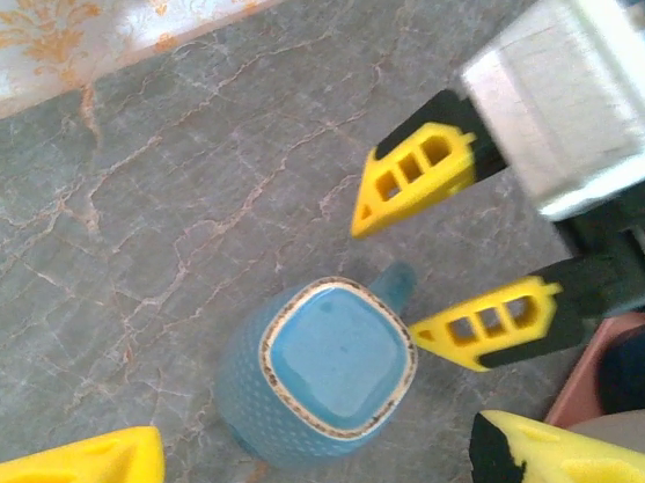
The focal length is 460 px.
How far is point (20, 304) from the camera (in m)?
0.235
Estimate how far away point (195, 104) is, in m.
0.299
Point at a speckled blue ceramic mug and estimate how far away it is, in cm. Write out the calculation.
Position in the image: (319, 364)
Opposite edges: (299, 286), (350, 452)
Apparent size = sqrt((350 - 299)^2 + (452 - 286)^2) = 174 px
Actual size ≈ 5.7 cm
Depth = focal length * actual size / apparent size = 460 * 5.7 / 174 = 15.1 cm
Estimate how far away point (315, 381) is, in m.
0.146
